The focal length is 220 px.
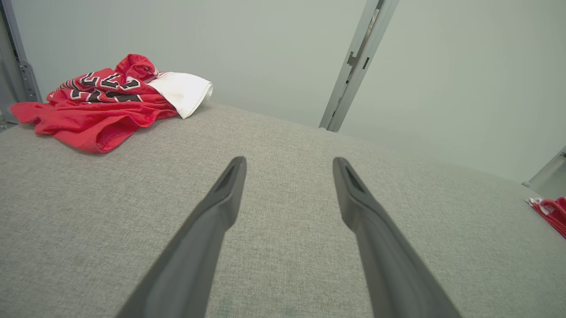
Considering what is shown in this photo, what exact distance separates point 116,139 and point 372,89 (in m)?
0.689

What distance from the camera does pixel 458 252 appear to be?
0.823ft

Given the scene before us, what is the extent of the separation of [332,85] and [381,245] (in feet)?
2.247

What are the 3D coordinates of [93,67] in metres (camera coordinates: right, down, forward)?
(-0.590, -0.263, 0.646)

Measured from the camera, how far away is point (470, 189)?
39.7cm

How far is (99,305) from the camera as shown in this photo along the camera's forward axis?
0.453ft

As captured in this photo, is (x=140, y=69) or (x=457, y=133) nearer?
(x=140, y=69)

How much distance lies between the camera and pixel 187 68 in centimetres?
65.8

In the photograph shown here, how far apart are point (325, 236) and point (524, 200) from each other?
519mm

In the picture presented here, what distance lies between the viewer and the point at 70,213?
0.179 m

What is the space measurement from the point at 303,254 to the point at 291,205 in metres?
0.058

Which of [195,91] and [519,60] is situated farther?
[519,60]

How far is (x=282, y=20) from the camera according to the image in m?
0.591

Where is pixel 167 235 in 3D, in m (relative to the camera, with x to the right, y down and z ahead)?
(-0.101, 0.073, 0.186)

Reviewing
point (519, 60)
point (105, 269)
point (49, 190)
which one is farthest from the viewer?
point (519, 60)

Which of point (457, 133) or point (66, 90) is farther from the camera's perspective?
point (457, 133)

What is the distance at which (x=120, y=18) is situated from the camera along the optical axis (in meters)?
0.579

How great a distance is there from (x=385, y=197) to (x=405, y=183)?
0.223 feet

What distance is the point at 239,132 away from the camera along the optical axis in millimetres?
348

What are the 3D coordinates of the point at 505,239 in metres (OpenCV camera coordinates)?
(0.322, 0.127, 0.296)

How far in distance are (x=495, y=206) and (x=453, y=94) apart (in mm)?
487

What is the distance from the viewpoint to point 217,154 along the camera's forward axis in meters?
0.285

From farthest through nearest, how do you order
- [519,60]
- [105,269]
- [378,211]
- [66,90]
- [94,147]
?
[519,60]
[66,90]
[94,147]
[105,269]
[378,211]
